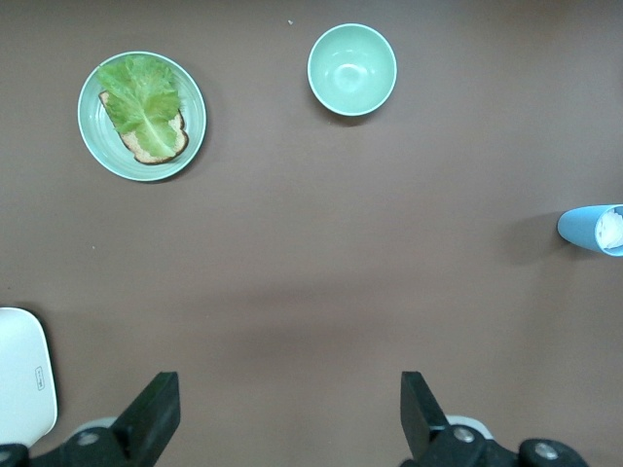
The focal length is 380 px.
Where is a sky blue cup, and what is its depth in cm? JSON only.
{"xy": [578, 223], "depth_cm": 60.3}
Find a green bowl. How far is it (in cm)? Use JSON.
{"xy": [351, 63], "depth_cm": 60.1}
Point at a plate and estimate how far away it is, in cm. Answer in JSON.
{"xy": [100, 136], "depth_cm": 60.3}
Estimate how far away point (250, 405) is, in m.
0.675
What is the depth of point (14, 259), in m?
0.632
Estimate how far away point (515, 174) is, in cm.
64.4
